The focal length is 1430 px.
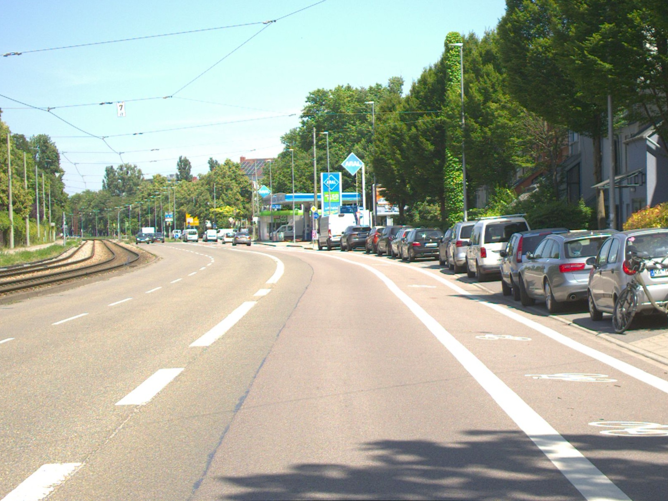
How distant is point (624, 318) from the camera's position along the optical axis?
21.1m

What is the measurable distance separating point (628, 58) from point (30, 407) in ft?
93.6

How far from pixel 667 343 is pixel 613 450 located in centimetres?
985

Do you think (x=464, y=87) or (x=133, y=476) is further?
(x=464, y=87)

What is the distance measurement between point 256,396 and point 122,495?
4.59m

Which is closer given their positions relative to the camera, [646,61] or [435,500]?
[435,500]

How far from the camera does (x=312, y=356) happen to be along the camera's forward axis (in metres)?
16.6

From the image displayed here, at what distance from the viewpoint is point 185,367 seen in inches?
601

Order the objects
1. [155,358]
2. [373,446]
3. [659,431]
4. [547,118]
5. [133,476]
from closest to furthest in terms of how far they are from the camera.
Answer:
[133,476] < [373,446] < [659,431] < [155,358] < [547,118]

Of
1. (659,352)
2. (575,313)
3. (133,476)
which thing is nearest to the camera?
(133,476)

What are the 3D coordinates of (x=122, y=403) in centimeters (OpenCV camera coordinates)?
(-181, 130, 1230)

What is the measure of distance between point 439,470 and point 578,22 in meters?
32.9

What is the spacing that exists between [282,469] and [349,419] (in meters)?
2.24

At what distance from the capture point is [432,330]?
21120 mm

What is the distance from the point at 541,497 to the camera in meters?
8.11

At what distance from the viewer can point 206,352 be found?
55.7 ft

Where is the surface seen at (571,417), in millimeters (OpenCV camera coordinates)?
(1944, 1352, 11665)

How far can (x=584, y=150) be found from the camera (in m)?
64.0

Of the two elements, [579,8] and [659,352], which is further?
[579,8]

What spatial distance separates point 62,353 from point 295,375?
4.63 meters

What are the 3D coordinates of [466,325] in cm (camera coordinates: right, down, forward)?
(212, 119, 2278)

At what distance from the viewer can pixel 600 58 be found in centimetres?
3819

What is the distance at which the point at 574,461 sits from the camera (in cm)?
942
